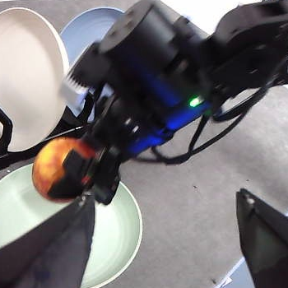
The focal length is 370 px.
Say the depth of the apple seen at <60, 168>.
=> 325 millimeters
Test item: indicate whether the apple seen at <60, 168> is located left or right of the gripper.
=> left
